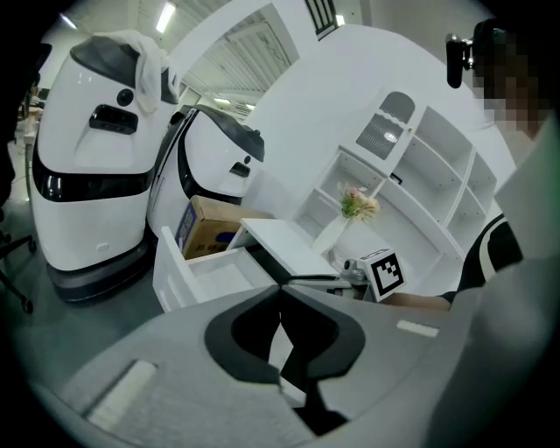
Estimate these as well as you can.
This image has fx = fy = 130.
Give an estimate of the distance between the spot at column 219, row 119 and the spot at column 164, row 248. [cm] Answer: About 67.1 cm.
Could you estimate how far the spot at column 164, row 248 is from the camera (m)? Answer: About 0.195 m.
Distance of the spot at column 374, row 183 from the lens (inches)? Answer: About 26.0 in.
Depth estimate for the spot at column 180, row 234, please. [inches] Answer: About 20.6 in.
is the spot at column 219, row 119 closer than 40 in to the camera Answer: Yes.
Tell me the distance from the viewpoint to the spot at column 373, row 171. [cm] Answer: About 57.0 cm.
